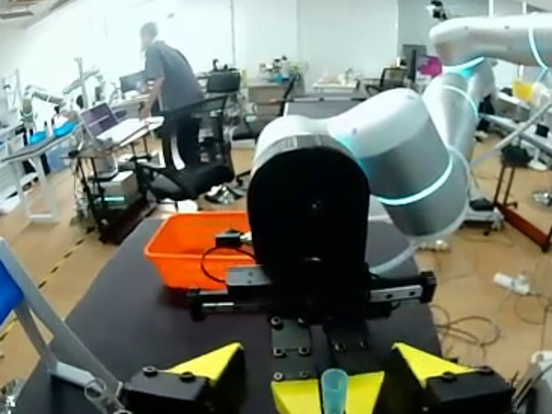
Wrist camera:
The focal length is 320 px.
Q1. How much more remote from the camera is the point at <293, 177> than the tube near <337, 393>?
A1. 0.07 meters.

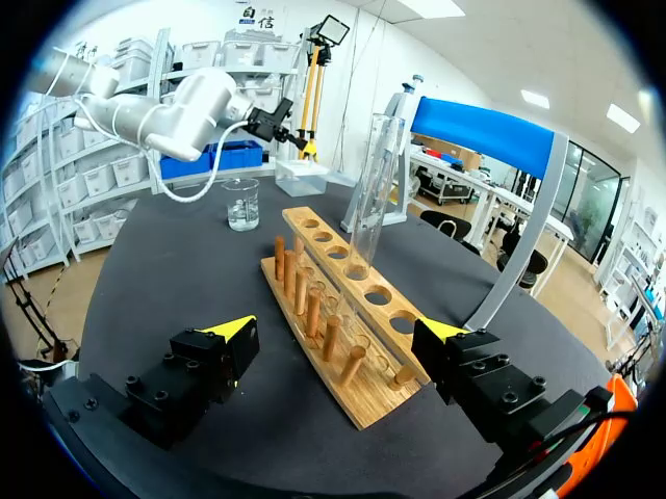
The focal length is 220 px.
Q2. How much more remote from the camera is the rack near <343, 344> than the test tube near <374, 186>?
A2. 0.06 meters.

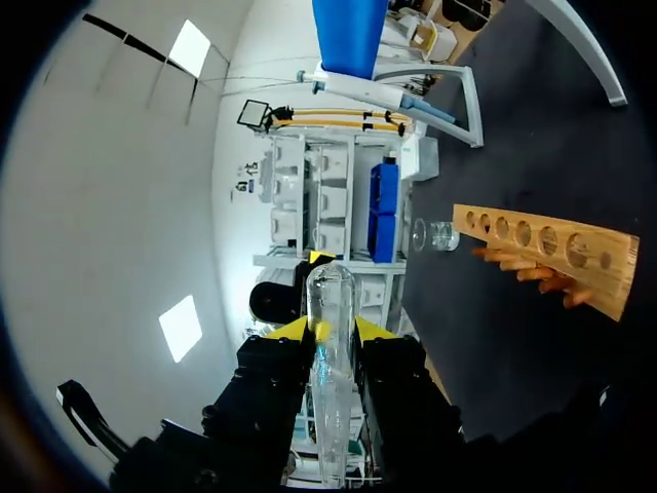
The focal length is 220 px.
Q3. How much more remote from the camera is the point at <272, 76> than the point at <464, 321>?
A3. 1.75 meters.

